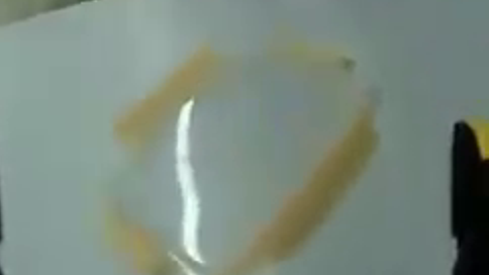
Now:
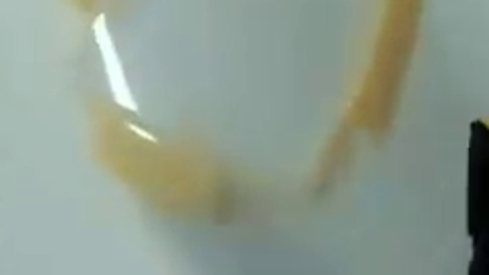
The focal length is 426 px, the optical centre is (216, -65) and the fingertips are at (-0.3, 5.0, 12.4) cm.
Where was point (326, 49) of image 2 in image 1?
[263, 200]
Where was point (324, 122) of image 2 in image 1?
[239, 245]
